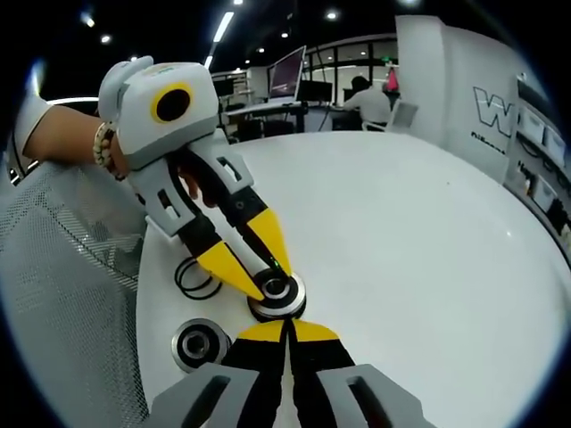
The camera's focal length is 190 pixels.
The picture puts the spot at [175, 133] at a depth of 3.4 in.
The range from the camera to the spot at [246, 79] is 146.4 in.
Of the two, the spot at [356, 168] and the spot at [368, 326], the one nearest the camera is the spot at [368, 326].
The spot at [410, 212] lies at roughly 9.1 in from the camera.
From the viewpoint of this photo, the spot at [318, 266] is 6.6 in away.
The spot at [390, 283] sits 5.8 in from the camera.
